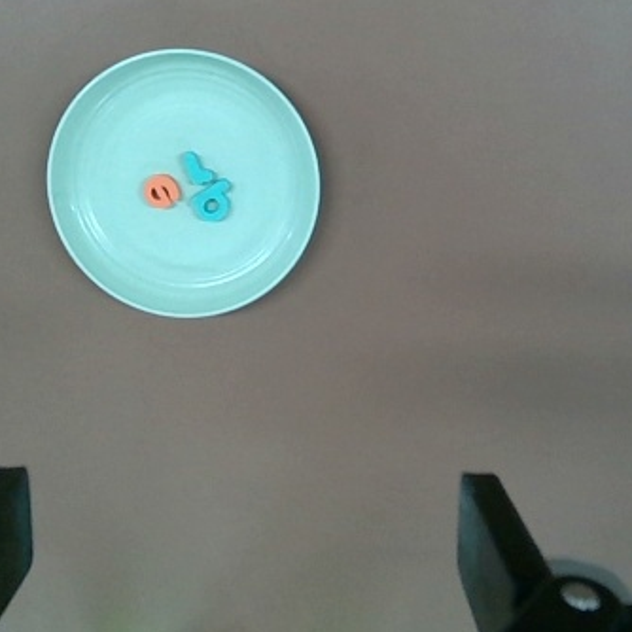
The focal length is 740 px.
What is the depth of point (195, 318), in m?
0.58
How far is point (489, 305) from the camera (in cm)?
57.4
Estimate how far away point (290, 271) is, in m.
0.57
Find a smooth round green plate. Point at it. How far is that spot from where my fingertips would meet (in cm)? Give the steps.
Where the fingertips would meet: pixel (251, 489), depth ≈ 16.4 cm
Smooth round green plate: pixel (97, 237), depth ≈ 55.5 cm
Forward = object depth - fingertip depth = 55.5 - 16.4 = 39.1 cm
Right of the fingertips ≈ -14.3 cm
Down from the fingertips ≈ -4.8 cm
Straight-line distance = √(forward² + right² + down²) = √(39.1² + (-14.3)² + (-4.8)²) = 41.9 cm
